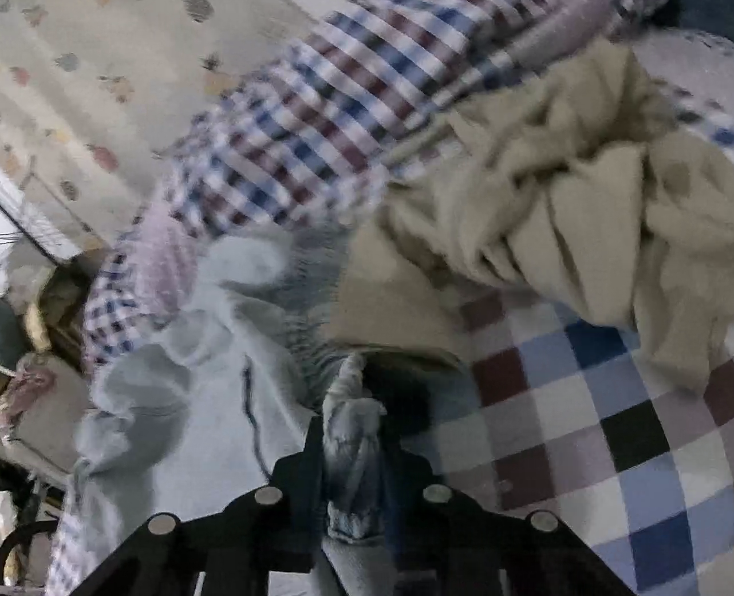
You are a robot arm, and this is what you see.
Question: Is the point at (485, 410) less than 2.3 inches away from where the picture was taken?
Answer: no

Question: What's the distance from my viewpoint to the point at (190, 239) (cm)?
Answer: roughly 52.5 centimetres

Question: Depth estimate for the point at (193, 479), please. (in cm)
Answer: roughly 26.6 centimetres

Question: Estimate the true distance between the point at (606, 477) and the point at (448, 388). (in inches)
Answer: roughly 3.6 inches

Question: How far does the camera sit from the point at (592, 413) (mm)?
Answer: roughly 116 millimetres

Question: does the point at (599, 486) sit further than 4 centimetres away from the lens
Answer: yes

